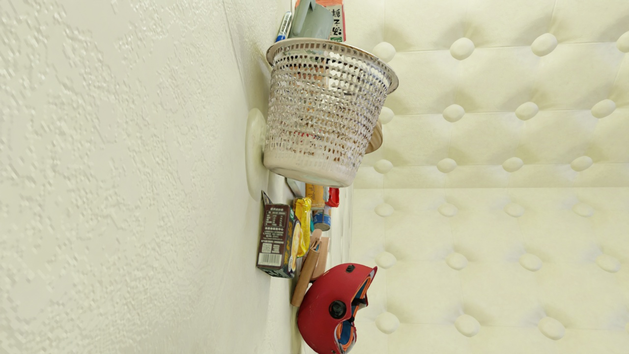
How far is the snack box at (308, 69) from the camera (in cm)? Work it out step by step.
Edge pixels: (288, 67), (328, 67)
True size ≈ 9.0 cm
Apparent size = 328 − 288 = 40 px
Focal length ≈ 450 px
Depth = focal length × true size / apparent size = 450 × 9.0 / 40 = 101.2 cm
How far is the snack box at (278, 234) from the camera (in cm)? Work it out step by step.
Edge pixels: (281, 204), (276, 277)
True size ≈ 12.3 cm
Apparent size = √((281 − 276)² + (277 − 204)²) = 73 px
Depth = focal length × true size / apparent size = 450 × 12.3 / 73 = 75.8 cm
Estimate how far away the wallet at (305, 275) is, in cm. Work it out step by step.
Edge pixels: (320, 235), (293, 306)
True size ≈ 16.9 cm
Apparent size = √((320 − 293)² + (306 − 235)²) = 76 px
Depth = focal length × true size / apparent size = 450 × 16.9 / 76 = 100.1 cm
